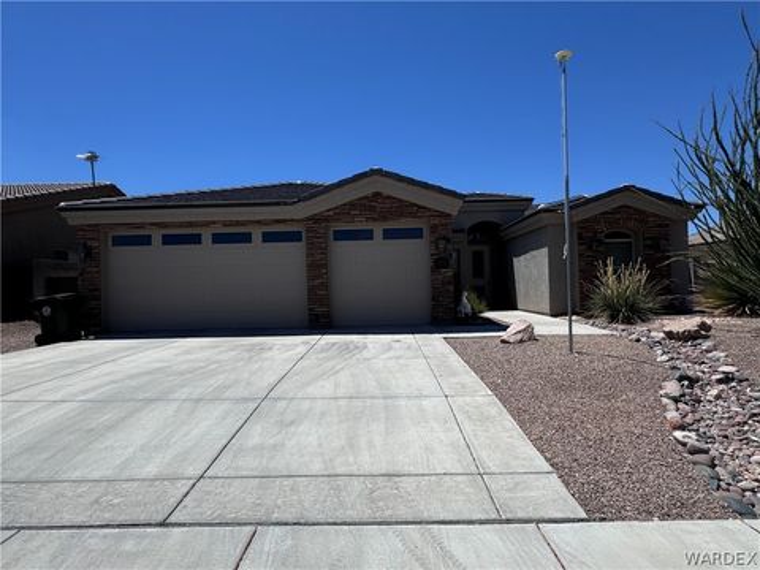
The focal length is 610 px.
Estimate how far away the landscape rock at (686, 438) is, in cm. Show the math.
Edge pixels: (672, 435), (697, 438)
True size: about 23.6 cm
Size in pixels = sqrt((697 - 672)^2 + (438 - 435)^2) = 25 px
Depth = focal length * true size / size in pixels = 610 * 23.6 / 25 = 575.8 cm
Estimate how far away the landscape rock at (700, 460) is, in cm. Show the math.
Edge pixels: (689, 458), (714, 461)
True size: about 21.1 cm
Size in pixels = sqrt((714 - 689)^2 + (461 - 458)^2) = 25 px
Depth = focal length * true size / size in pixels = 610 * 21.1 / 25 = 514.8 cm
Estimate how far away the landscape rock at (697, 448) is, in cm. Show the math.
Edge pixels: (685, 448), (709, 447)
True size: about 20.1 cm
Size in pixels = sqrt((709 - 685)^2 + (448 - 447)^2) = 24 px
Depth = focal length * true size / size in pixels = 610 * 20.1 / 24 = 510.9 cm
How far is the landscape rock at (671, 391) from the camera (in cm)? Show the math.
Edge pixels: (660, 390), (683, 390)
True size: about 27.6 cm
Size in pixels = 683 - 660 = 23 px
Depth = focal length * true size / size in pixels = 610 * 27.6 / 23 = 732.0 cm
